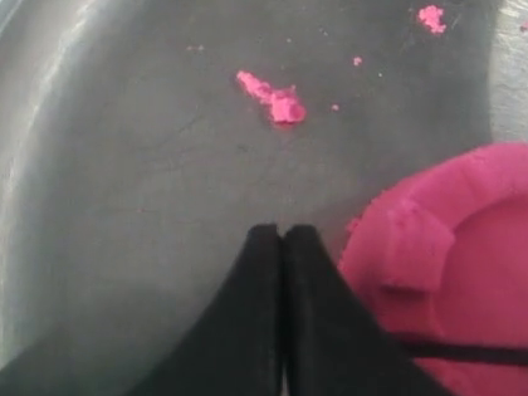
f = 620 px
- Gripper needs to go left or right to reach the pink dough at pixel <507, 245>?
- Right
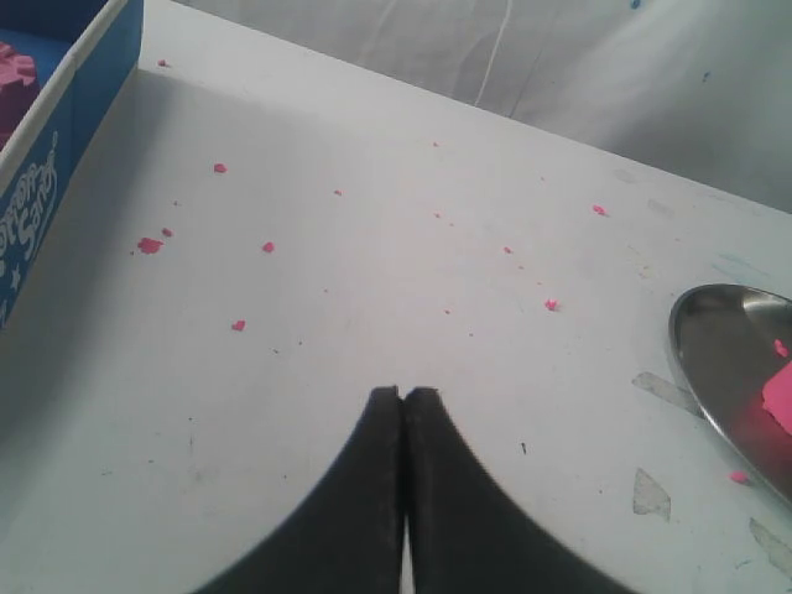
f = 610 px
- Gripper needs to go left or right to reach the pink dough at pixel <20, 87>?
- Left
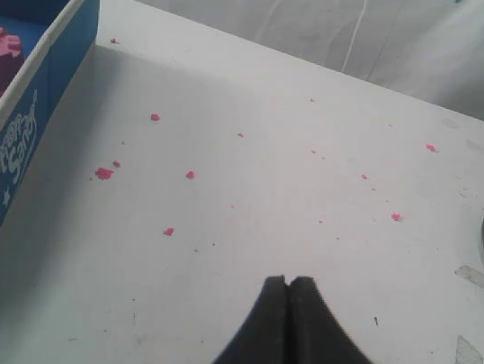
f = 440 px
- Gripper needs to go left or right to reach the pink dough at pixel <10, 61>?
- Left
